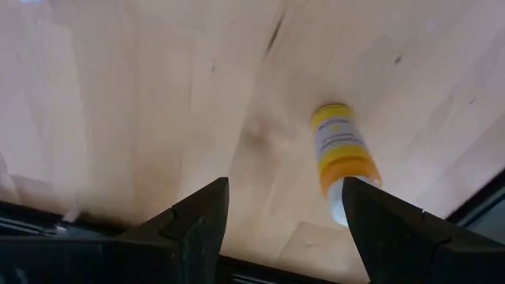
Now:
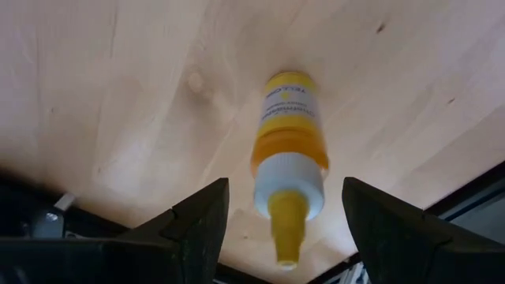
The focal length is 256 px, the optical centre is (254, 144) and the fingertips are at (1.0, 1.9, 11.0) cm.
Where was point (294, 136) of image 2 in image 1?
[349, 163]
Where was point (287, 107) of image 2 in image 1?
[339, 139]
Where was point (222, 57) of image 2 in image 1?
[273, 105]
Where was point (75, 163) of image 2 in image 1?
[162, 205]
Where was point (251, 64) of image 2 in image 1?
[297, 105]
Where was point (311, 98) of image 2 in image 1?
[353, 124]
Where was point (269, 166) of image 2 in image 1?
[338, 189]
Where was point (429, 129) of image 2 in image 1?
[457, 128]
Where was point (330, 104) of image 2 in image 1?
[366, 123]
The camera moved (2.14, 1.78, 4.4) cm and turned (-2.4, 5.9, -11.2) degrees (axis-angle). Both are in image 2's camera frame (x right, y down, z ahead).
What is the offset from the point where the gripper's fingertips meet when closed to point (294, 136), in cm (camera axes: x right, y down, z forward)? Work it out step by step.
In image 1: (349, 163)
Lens distortion: small
With the camera's turn undone = (349, 163) rotated by (2.4, -5.9, 11.2) degrees = (316, 167)
Disparity in y = 167 − 136 = 31 px
Pixels from centre = 167 − 144 = 23 px
Depth = (focal length × move down − pixels from centre × move ahead) / disparity = (256 × 1.78 − 23 × 4.4) / 31 = (455.68 − 101.2) / 31 = 354.48 / 31 = 11.4 cm
Right of the camera = (x − centre x) × depth / focal length = (294 − 254) × 11.4 / 256 = 1.8 cm
Down from the camera = (y − centre y) × depth / focal length = (136 − 144) × 11.4 / 256 = -0.4 cm
Offset = (right, down, depth) − fingertips = (1.8, -0.4, 11.4) − (1.0, 1.9, 11.0) = (0.8, -2.3, 0.4) cm
Between the fingers? no
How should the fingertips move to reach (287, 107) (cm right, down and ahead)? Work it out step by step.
In image 1: (339, 139)
Lens distortion: small
With the camera's turn undone = (339, 139) rotated by (2.4, -5.9, 11.2) degrees = (311, 142)
Disparity in y = 142 − 107 = 35 px
Pixels from centre = 142 − 144 = -2 px
Depth = (focal length × move down − pixels from centre × move ahead) / disparity = (256 × 1.78 − (-2) × 4.4) / 35 = (455.68 − (-8.8)) / 35 = 464.48 / 35 = 13.3 cm
Right of the camera = (x − centre x) × depth / focal length = (287 − 254) × 13.3 / 256 = 1.7 cm
Down from the camera = (y − centre y) × depth / focal length = (107 − 144) × 13.3 / 256 = -1.9 cm
Offset = (right, down, depth) − fingertips = (1.7, -1.9, 13.3) − (1.0, 1.9, 11.0) = (0.7, -3.8, 2.3) cm
Between the fingers? no
